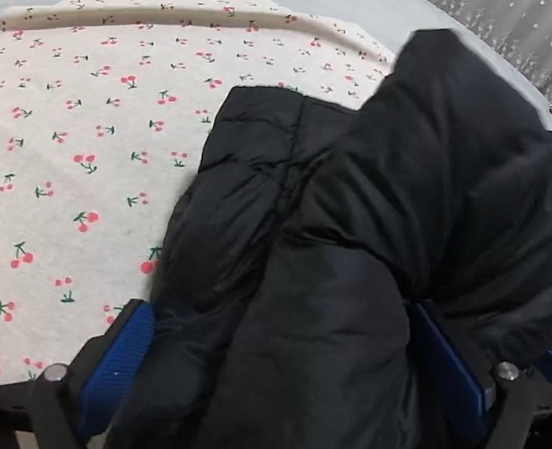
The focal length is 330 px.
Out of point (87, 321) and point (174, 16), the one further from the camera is point (174, 16).
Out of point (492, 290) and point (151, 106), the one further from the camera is point (151, 106).
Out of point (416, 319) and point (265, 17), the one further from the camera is point (265, 17).
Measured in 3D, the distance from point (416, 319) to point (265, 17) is 0.33 m.
